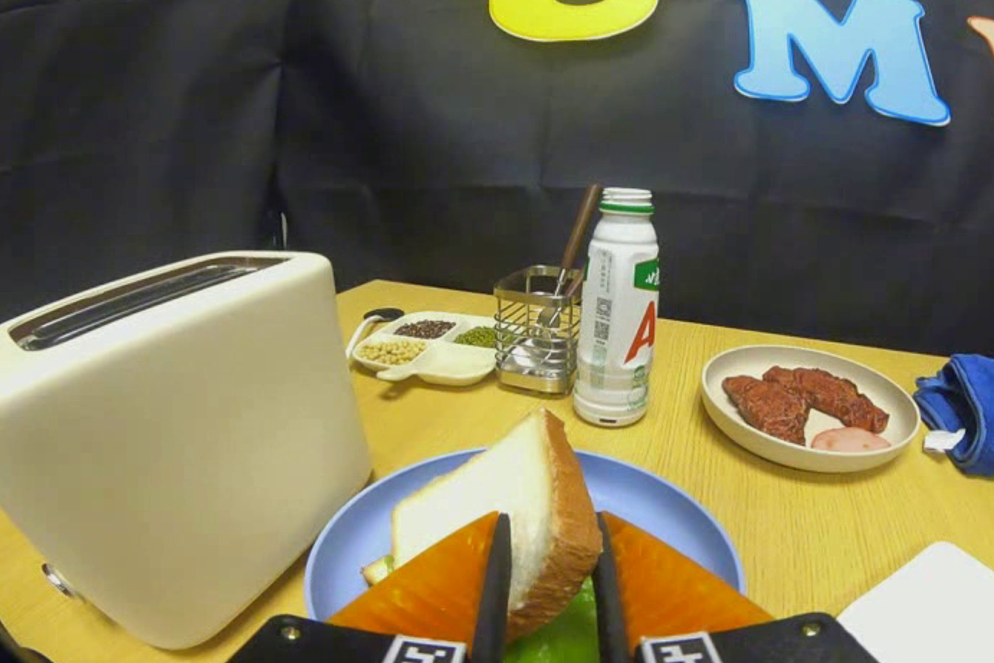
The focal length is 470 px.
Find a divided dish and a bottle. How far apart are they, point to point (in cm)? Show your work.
Divided dish: pixel (427, 348), depth ≈ 45.6 cm
Bottle: pixel (622, 308), depth ≈ 33.3 cm
Gap in the image plane ≈ 18.1 cm
Depth gap = 45.6 - 33.3 = 12.3 cm
Straight-line distance = √(gap in the image plane² + depth gap²) = √(18.1² + 12.3²) = 21.9 cm
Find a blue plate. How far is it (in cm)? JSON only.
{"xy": [671, 509], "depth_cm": 23.7}
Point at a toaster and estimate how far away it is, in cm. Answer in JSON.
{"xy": [167, 430], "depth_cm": 11.6}
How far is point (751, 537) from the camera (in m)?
0.236
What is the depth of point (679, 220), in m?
0.624
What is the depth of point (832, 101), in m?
0.500
